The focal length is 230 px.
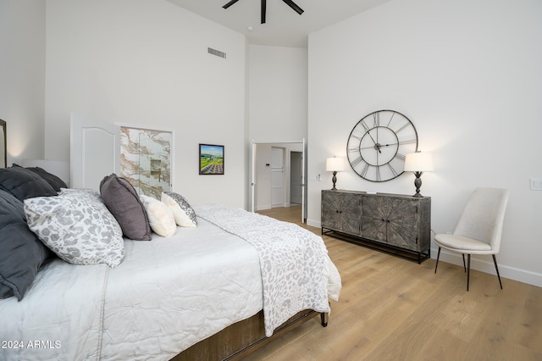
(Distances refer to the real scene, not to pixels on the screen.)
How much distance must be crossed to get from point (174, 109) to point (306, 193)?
10.8 feet

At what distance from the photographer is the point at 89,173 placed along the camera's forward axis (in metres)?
2.91

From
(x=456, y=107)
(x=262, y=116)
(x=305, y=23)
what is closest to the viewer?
(x=456, y=107)

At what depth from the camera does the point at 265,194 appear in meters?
7.08

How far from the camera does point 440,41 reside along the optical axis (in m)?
3.12

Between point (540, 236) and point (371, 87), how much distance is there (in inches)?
114

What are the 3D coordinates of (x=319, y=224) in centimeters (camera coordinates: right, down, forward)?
(103, 94, 478)

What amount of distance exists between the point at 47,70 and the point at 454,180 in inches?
227

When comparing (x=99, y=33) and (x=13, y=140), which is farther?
(x=99, y=33)

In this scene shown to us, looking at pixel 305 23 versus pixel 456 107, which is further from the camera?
pixel 305 23

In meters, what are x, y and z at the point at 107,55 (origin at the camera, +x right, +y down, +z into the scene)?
(-2.57, -1.96, 3.54)

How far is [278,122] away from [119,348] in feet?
17.5

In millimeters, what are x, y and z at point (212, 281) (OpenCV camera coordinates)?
(-313, 538, 1200)

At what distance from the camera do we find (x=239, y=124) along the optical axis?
5.13 m

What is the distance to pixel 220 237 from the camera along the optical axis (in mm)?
1569

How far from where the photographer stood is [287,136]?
5.73 metres

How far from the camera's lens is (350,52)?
4184 millimetres

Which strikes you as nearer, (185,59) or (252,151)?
(185,59)

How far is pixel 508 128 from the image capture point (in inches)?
104

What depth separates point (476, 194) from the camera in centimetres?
272

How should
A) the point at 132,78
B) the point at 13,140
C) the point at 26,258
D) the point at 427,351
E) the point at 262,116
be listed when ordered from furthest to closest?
the point at 262,116, the point at 132,78, the point at 13,140, the point at 427,351, the point at 26,258

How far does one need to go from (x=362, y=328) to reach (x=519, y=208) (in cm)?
245

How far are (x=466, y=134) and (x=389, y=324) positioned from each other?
2631 mm
